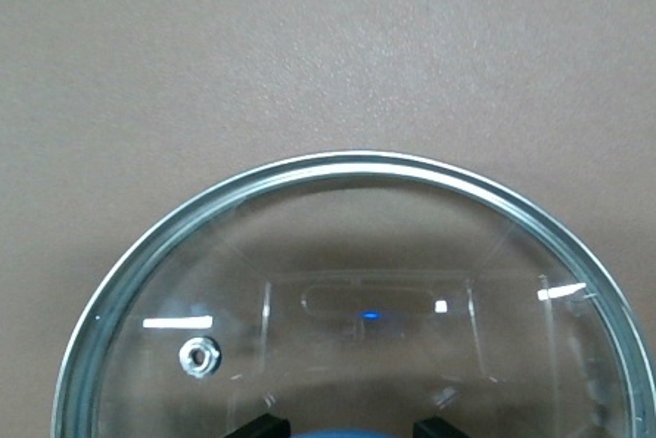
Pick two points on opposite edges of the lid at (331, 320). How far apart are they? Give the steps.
True span ≈ 17.0 cm
Edges: (79, 318), (635, 323)
Span in the image = √((635 - 79)² + (323 - 318)²) = 556 px
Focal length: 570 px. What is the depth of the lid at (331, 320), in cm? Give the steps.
Depth = focal length · true span / span in the image = 570 · 17.0 / 556 = 17.4 cm
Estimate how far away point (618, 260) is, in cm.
18.1
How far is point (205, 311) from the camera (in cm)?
17.6
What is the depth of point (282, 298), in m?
0.176
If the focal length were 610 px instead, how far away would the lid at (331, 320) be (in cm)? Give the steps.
Depth = focal length · true span / span in the image = 610 · 17.0 / 556 = 18.7 cm
